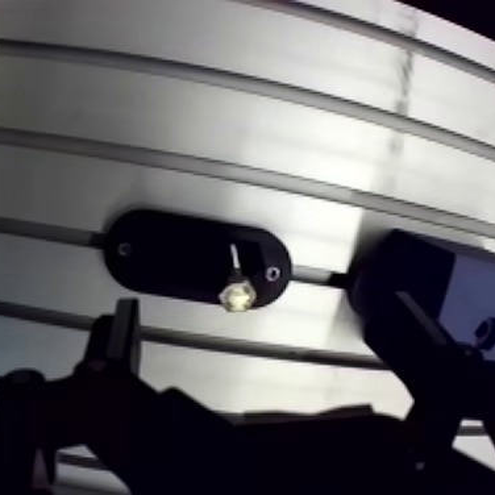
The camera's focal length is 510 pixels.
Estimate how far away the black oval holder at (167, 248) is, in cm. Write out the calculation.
Physical size ≈ 10.4 cm
Opposite edges: (103, 244), (290, 275)
Size in the image = √((290 − 103)² + (275 − 244)²) = 190 px
Distance = focal length × physical size / size in the image = 510 × 10.4 / 190 = 27.9 cm
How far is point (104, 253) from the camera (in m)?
0.270
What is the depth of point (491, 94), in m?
0.267
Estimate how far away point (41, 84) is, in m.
0.258
